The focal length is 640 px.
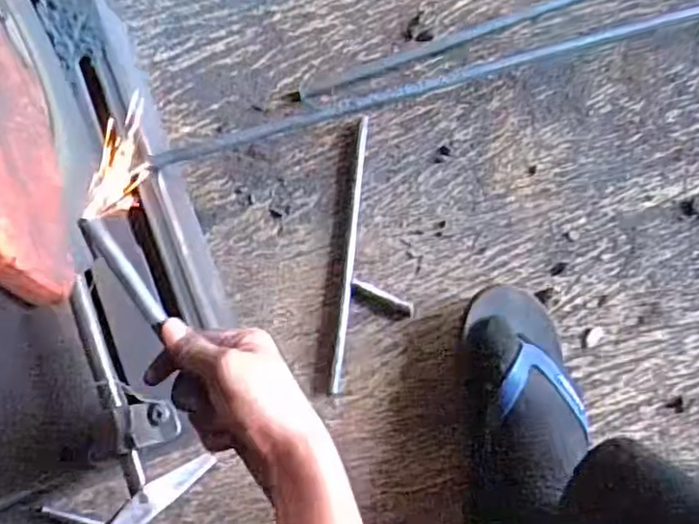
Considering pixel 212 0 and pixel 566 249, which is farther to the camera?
pixel 212 0

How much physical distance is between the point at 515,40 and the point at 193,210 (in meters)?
0.378

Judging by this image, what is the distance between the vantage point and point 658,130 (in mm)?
648

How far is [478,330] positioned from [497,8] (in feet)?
1.163

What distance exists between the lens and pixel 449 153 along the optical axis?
648 millimetres

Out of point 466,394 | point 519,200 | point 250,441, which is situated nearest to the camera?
point 250,441

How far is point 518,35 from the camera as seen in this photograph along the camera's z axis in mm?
671

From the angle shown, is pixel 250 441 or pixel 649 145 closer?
pixel 250 441

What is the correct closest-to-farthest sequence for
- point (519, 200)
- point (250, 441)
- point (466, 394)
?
point (250, 441), point (466, 394), point (519, 200)

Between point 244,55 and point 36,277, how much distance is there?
18.05 inches

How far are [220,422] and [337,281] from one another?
9.59 inches

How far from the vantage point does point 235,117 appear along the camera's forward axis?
65.9 centimetres

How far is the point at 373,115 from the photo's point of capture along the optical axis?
649mm

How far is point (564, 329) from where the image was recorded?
0.604m

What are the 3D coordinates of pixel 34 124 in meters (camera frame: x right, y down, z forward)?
(-0.155, -0.068, 0.314)

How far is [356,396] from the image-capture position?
0.595 metres

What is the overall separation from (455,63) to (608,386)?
35.7 cm

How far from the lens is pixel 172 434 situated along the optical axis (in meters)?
0.525

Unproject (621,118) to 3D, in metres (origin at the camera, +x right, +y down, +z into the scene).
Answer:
(0.277, -0.146, 0.650)

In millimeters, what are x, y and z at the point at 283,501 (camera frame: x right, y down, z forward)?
(-37, 135, 359)

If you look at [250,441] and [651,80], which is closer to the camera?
[250,441]

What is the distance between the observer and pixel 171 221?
22.31 inches

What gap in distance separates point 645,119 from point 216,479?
55.0 cm
